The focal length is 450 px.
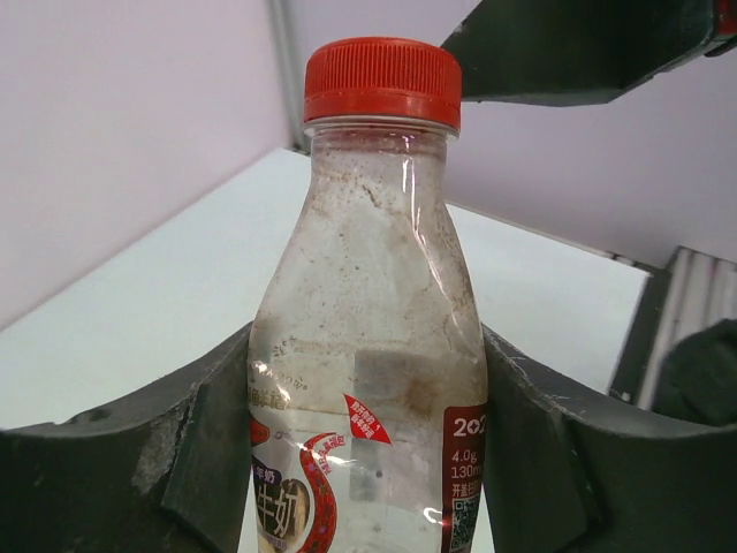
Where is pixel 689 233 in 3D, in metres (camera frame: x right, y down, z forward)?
(0.459, -0.068, 0.646)

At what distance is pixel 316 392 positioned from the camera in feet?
0.35

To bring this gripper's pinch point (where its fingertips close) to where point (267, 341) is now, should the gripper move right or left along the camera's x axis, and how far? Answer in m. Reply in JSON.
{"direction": "left", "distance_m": 0.024}

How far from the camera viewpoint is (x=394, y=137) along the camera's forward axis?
0.359 feet

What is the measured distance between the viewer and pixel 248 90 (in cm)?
81.6

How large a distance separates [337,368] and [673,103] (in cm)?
64.3

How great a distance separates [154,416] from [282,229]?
677 millimetres

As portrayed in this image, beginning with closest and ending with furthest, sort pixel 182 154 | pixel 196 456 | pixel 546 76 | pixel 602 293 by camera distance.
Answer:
1. pixel 196 456
2. pixel 546 76
3. pixel 602 293
4. pixel 182 154

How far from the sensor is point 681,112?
0.56m

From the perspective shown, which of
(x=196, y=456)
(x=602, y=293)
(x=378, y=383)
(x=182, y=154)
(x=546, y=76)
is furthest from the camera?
(x=182, y=154)

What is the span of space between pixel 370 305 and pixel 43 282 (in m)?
0.70

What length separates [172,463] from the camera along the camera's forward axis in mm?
76

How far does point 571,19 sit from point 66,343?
0.66m

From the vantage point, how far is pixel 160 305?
2.044 feet

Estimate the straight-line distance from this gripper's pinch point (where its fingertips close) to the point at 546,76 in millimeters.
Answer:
117

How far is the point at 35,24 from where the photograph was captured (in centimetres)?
51.5

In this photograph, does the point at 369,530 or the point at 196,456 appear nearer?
the point at 196,456

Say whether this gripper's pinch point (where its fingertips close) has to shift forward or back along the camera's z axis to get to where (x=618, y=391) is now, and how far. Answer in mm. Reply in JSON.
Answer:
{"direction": "forward", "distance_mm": 357}

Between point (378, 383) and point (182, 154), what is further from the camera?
point (182, 154)

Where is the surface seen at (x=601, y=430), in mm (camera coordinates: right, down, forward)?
(32, 21, 62)

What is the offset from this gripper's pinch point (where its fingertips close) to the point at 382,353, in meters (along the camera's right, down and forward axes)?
(0.004, 0.000, -0.043)

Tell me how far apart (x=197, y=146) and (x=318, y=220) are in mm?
743

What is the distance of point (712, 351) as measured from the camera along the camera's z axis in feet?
1.24

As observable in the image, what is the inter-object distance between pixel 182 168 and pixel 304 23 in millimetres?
334

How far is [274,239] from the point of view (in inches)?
28.24

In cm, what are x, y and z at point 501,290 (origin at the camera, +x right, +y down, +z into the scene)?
(17.8, 1.5, 62.1)

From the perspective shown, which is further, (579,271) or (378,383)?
(579,271)
